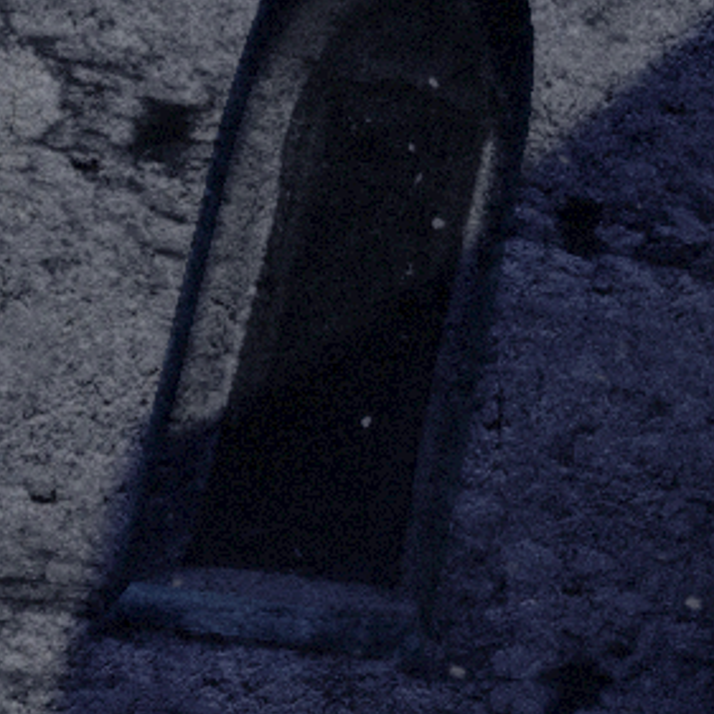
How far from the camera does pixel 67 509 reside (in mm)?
2846

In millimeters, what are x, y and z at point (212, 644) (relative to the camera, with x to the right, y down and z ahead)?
(-447, 937, 2872)

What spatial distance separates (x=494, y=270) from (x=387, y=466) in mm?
867

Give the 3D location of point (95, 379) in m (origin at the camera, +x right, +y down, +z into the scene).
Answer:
(-0.81, 0.06, 2.83)

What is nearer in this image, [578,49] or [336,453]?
[578,49]

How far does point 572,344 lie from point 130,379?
1.49 meters

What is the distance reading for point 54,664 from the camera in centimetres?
287

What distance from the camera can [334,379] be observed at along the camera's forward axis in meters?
3.18

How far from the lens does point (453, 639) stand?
2877 mm

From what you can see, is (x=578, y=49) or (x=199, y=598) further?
(x=199, y=598)

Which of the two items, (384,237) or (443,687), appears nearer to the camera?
(443,687)

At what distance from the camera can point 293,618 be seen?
3.09 m

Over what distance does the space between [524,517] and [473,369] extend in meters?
0.56

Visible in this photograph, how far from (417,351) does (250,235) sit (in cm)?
77

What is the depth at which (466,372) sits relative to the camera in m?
3.15

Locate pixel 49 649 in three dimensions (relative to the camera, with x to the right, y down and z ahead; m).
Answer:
(-0.94, 0.92, 2.87)

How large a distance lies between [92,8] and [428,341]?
1.61 m

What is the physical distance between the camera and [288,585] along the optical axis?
3.23 meters

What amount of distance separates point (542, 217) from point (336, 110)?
2.99 ft

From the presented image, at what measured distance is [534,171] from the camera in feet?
9.16

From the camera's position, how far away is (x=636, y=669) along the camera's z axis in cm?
289
